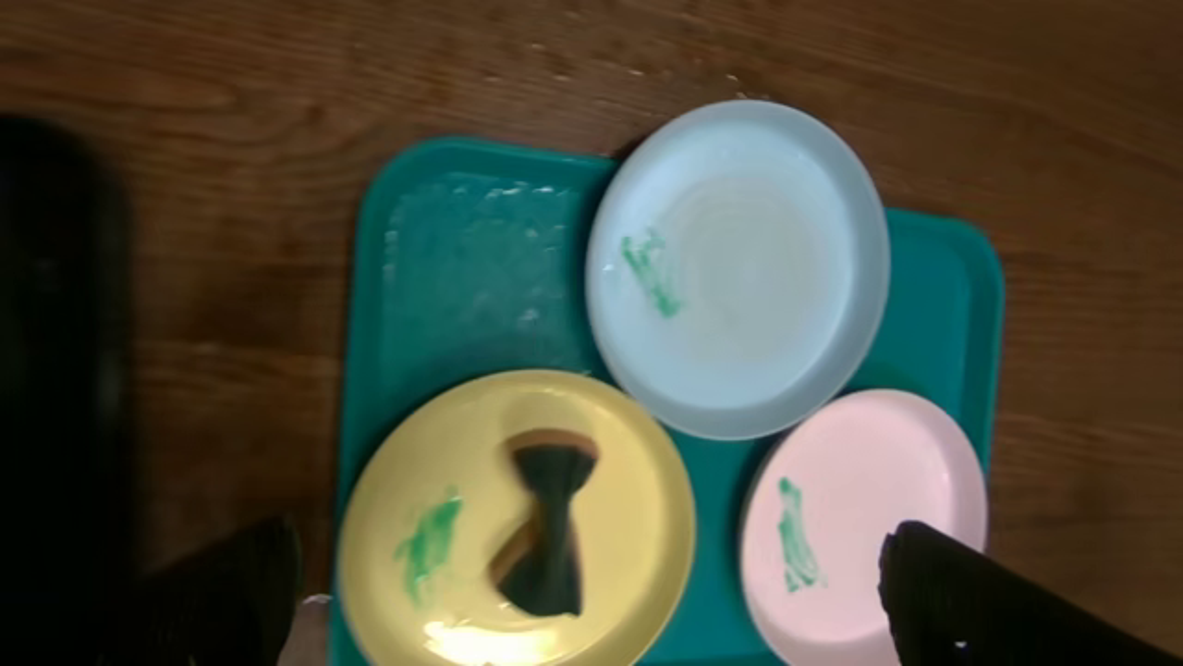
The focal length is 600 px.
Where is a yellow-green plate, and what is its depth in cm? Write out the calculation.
Pixel: (437, 511)
Edges: (346, 518), (693, 516)
Size in pixels = √((693 - 346)² + (518 - 516)²) = 347 px
Physical size ≈ 18.7 cm
Distance from the camera = focal length · physical size / size in pixels = 600 · 18.7 / 347 = 32.3 cm
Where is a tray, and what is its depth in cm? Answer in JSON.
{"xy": [477, 209], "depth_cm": 31.7}
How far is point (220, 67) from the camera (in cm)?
28.2
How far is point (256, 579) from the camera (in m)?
0.082
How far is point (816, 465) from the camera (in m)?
0.386
